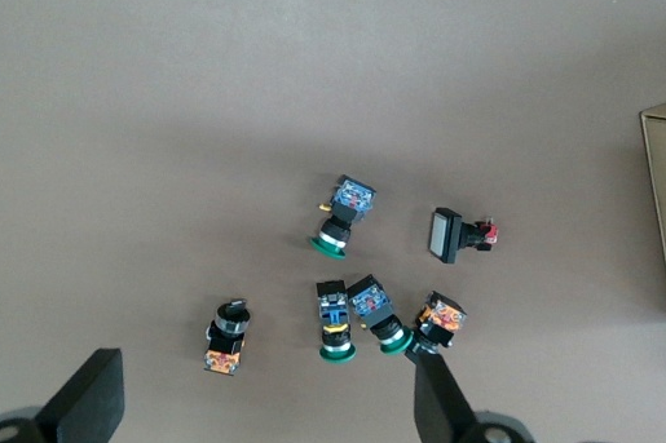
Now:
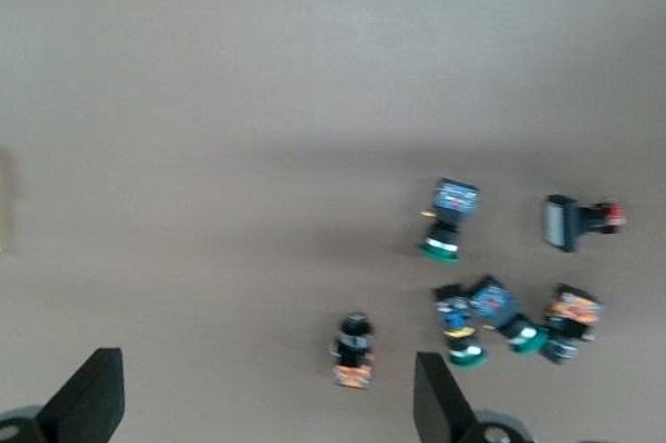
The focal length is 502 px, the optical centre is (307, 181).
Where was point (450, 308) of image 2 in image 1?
[330, 303]
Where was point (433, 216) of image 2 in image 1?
[330, 211]
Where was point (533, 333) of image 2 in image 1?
[400, 335]
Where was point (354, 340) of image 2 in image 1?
[231, 326]
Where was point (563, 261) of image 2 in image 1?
[439, 271]
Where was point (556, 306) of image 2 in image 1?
[428, 312]
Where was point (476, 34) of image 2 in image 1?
[399, 40]
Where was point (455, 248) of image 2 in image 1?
[344, 246]
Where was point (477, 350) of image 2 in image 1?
[348, 346]
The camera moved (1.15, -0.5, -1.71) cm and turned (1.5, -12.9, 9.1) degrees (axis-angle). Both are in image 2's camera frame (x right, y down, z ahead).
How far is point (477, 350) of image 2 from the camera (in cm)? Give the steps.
Same point in image 1: (348, 346)
Lens distortion: small
Without the rotation = (348, 346) rotated by (-1.5, 12.9, -9.1) degrees = (495, 351)
Shift in x = 495 − 477 = 18 px
Pixels from centre = 495 − 307 = 188 px
Depth = (focal length × move right − pixels from centre × move ahead) / shift = (502 × 1.15 − 188 × (-1.71)) / 18 = (577.3 − (-321.48)) / 18 = 898.78 / 18 = 49.9 cm
